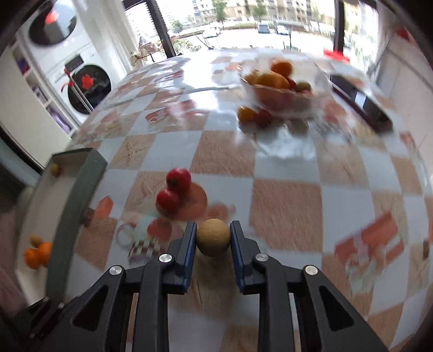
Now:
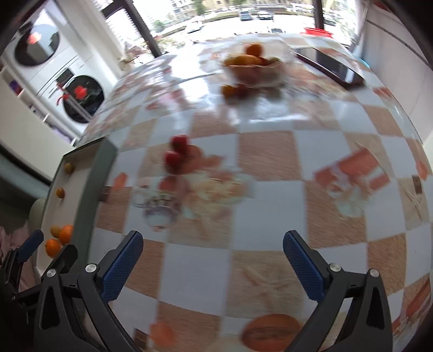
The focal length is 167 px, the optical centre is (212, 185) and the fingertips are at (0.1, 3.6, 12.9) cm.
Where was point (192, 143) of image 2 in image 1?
[195, 181]
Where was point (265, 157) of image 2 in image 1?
[283, 217]
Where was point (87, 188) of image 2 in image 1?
[68, 205]
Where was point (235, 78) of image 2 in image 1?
[256, 100]
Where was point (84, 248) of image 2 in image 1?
[62, 275]
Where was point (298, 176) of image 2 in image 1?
[317, 248]
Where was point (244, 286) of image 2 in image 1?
out of view
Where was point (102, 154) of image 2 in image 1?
[88, 167]
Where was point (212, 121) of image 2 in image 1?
[223, 153]
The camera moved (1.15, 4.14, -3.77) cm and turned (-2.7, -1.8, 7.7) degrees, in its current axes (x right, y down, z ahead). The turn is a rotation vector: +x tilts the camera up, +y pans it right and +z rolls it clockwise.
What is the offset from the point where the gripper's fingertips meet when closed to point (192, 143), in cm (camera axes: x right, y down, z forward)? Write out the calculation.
Match in image 1: (195, 181)
Lens distortion: small
With the camera's turn undone = (195, 181) rotated by (2.7, 1.8, -7.7) degrees = (199, 175)
Disparity in y = 175 - 143 = 32 px
Pixels from centre = 175 - 185 = -10 px
Depth = (focal length * move down - pixels from centre * move ahead) / disparity = (167 * 4.14 - (-10) * (-3.77)) / 32 = (691.38 - 37.7) / 32 = 653.68 / 32 = 20.4 cm
Right of the camera = (x - centre x) * depth / focal length = (192 - 212) * 20.4 / 167 = -2.4 cm
Down from the camera = (y - centre y) * depth / focal length = (143 - 185) * 20.4 / 167 = -5.1 cm
From the fingertips = (right, down, depth) - fingertips = (-2.4, -5.1, 20.4) - (0.1, 3.6, 12.9) = (-2.5, -8.7, 7.5) cm
Between the fingers? no
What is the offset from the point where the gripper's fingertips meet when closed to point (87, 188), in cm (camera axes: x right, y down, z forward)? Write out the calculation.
Match in image 1: (68, 205)
Lens distortion: too large to triangulate
Estimated depth ~ 18.9 cm
Right of the camera ~ -17.9 cm
Down from the camera ~ 0.5 cm
From the fingertips = (right, down, depth) - fingertips = (-17.9, 0.5, 18.9) - (0.1, 3.6, 12.9) = (-18.0, -3.1, 6.0) cm
Between the fingers? no
